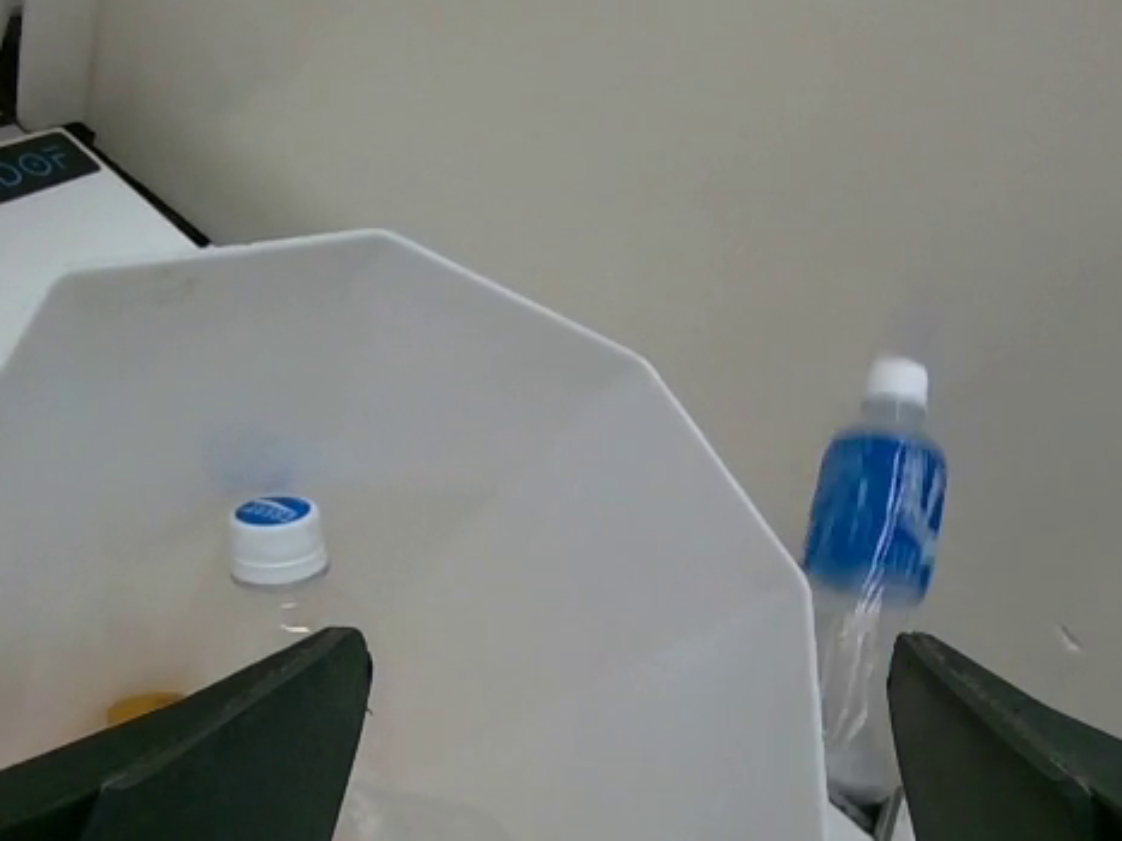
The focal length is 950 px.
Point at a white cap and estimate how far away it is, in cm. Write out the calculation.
Location: (277, 529)
Opposite edges: (231, 540), (323, 540)
Size in pixels = 323 − 231 = 92 px
True size ≈ 2.9 cm
Distance from the camera = focal length × true size ÷ size in pixels = 950 × 2.9 ÷ 92 = 29.9 cm
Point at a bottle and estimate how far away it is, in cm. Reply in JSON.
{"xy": [875, 517], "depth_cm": 45.8}
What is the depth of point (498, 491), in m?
0.33
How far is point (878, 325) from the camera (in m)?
0.51
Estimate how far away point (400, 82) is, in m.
0.53
